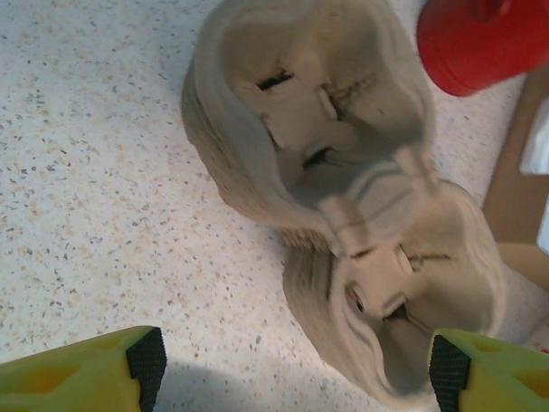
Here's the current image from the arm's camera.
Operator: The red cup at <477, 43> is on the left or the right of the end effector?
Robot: Right
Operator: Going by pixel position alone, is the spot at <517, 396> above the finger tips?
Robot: No
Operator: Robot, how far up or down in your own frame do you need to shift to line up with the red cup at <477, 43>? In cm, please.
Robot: 6.9cm up
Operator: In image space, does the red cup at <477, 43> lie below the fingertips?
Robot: No
